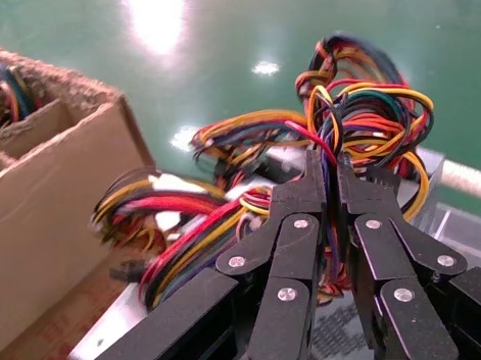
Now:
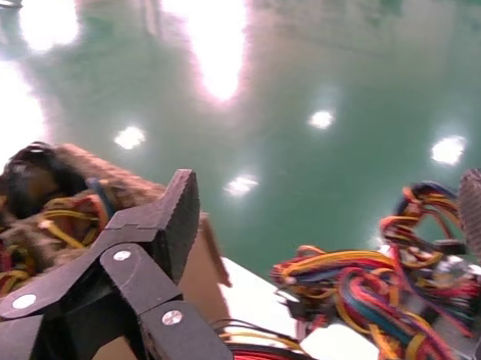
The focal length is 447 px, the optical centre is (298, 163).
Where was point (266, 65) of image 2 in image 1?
[204, 6]
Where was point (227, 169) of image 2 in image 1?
[167, 110]
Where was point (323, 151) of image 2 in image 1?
[265, 90]
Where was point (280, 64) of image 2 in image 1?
[219, 5]
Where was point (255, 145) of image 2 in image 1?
[196, 86]
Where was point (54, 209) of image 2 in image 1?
out of view
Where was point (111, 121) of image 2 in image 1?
hidden
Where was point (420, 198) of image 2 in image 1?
[331, 54]
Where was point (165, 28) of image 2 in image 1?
out of view
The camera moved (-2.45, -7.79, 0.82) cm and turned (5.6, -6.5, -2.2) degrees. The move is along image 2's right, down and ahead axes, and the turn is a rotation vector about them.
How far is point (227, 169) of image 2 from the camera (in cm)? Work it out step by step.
In image 1: (167, 110)
Lens distortion: small
Without the rotation = (167, 110) rotated by (-5.6, 6.5, 2.2) degrees = (222, 151)
Parallax in y = 151 − 169 = -18 px
Pixels from centre = 151 − 163 = -12 px
Depth = (focal length × move down − pixels from centre × move ahead) ÷ parallax = (447 × (-7.79) − (-12) × 0.82) ÷ (-18) = (-3482.13 − (-9.84)) ÷ (-18) = -3472.29 ÷ (-18) = 192.9 cm
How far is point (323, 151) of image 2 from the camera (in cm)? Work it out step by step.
In image 1: (265, 90)
Lens distortion: small
Without the rotation = (265, 90) rotated by (-5.6, 6.5, 2.2) degrees = (318, 134)
Parallax in y = 134 − 151 = -17 px
Pixels from centre = 134 − 163 = -29 px
Depth = (focal length × move down − pixels from centre × move ahead) ÷ parallax = (447 × (-7.79) − (-29) × 0.82) ÷ (-17) = (-3482.13 − (-23.78)) ÷ (-17) = -3458.35 ÷ (-17) = 203.4 cm
